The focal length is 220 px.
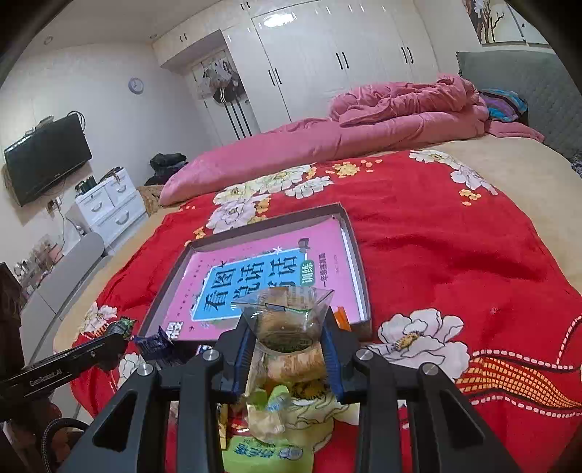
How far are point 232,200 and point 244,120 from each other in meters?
2.988

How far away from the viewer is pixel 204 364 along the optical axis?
0.227 feet

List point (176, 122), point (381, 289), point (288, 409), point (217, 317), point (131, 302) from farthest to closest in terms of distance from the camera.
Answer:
point (176, 122) → point (131, 302) → point (217, 317) → point (381, 289) → point (288, 409)

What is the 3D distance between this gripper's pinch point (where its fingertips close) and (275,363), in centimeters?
8.0

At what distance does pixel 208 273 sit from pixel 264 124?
2595 millimetres

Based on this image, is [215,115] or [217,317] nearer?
[217,317]

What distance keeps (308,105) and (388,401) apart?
2.767 m

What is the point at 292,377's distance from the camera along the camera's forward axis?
0.164m

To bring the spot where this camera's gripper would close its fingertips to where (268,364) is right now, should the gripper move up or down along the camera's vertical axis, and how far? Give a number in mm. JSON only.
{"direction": "down", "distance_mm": 62}

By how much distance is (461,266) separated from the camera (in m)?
0.213

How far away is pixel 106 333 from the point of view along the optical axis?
5.80 inches

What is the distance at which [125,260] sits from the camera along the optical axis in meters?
0.578

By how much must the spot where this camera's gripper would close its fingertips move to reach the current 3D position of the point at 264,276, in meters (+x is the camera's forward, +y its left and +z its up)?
(0.184, 0.034, 0.006)

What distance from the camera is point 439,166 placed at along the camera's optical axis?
14.79 inches

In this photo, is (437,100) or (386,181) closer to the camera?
(386,181)

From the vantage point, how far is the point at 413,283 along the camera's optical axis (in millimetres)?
223

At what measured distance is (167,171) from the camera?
1.952 m

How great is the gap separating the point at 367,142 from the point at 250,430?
2.431 ft

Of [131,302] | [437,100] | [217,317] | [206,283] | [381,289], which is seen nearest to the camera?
[381,289]

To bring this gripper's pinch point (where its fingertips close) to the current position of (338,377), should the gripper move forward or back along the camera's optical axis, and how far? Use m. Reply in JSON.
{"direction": "back", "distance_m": 0.060}

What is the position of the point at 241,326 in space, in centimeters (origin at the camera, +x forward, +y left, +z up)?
(9.9, 2.2, -3.3)

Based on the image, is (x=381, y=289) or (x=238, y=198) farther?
(x=238, y=198)

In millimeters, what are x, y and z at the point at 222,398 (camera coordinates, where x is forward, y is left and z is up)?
(62, 23, -49)

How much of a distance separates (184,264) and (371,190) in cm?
37.8

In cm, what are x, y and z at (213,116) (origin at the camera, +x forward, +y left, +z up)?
(285.9, 116.5, 215.3)

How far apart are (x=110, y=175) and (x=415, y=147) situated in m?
1.894

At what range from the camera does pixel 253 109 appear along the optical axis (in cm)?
227.2
